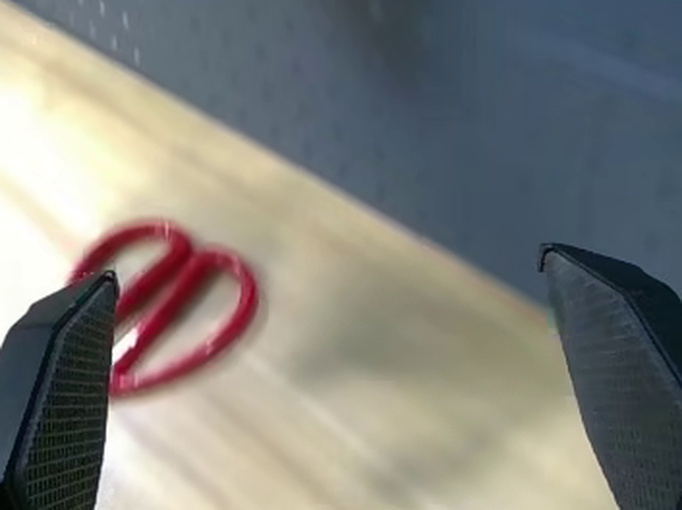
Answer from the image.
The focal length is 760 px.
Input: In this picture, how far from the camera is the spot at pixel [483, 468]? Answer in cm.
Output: Looks like 28.1 cm.
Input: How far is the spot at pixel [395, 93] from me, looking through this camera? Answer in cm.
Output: 29.2 cm, roughly.
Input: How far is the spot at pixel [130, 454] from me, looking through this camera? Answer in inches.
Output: The camera is 11.3 in from the spot at pixel [130, 454].
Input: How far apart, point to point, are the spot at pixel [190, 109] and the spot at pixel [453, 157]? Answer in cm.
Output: I get 17.4 cm.
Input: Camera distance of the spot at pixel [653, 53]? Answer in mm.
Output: 211 mm.
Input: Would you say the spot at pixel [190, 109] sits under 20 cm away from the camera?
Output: nope
